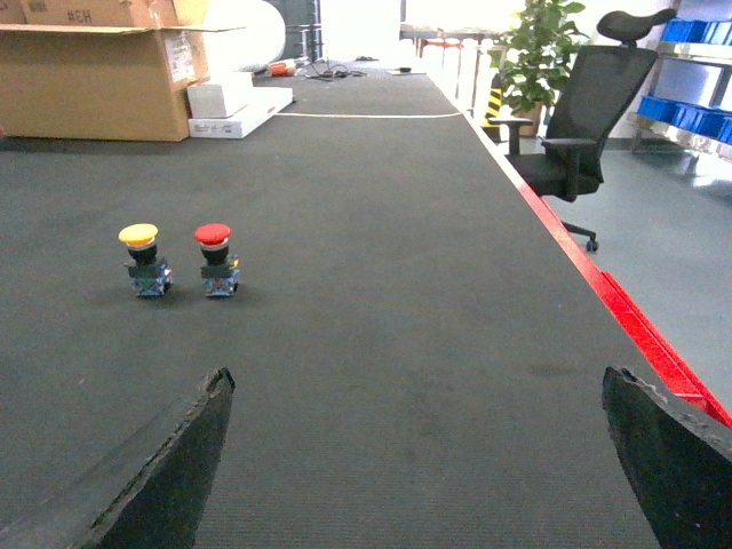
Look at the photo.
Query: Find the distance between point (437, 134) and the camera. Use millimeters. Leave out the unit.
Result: 1230
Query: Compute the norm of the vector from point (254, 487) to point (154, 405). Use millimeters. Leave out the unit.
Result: 125
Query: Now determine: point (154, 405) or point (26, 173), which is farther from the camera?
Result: point (26, 173)
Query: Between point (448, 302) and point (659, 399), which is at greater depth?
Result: point (448, 302)
